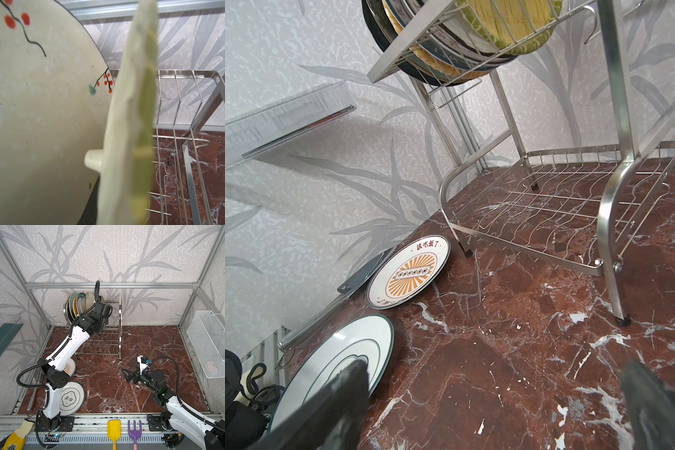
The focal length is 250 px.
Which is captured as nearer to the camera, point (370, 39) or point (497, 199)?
point (497, 199)

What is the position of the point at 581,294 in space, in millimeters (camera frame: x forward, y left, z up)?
(311, -175, -88)

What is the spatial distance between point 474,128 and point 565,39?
0.41 meters

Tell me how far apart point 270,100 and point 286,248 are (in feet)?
1.05

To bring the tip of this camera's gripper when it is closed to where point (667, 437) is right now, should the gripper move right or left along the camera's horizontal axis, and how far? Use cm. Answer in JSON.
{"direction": "right", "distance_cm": 4.5}

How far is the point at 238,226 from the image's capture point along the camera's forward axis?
654mm

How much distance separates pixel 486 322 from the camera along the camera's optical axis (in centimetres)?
36.7

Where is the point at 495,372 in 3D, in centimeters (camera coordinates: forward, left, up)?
(30.0, -5.7, -16.8)

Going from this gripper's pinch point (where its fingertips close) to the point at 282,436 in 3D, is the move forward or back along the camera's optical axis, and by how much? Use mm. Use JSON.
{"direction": "back", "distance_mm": 24}

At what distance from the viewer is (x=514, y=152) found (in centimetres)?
79.8

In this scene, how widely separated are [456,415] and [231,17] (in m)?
0.81

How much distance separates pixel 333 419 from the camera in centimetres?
7.9

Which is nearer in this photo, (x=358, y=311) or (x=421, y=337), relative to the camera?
(x=421, y=337)

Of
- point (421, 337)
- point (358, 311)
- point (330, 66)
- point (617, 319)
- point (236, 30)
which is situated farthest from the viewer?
point (330, 66)

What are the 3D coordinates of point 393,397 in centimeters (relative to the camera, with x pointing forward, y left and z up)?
(35.5, 7.1, -21.7)

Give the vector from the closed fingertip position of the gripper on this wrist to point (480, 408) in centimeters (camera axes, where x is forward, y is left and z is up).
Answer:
(18.7, -2.0, -14.1)

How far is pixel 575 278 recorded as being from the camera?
337 millimetres

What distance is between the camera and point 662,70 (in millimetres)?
397

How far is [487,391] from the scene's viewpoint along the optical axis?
0.29 metres

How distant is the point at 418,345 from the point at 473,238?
23.9 centimetres

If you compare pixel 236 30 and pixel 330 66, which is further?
pixel 330 66

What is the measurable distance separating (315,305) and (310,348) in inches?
8.09

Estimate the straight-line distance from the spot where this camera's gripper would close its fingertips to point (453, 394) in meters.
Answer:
0.26

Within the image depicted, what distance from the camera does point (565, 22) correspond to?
18.83 inches

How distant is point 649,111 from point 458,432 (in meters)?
0.59

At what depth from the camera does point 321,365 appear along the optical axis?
478 mm

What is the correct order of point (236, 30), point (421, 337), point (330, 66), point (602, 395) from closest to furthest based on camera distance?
point (602, 395) < point (421, 337) < point (236, 30) < point (330, 66)
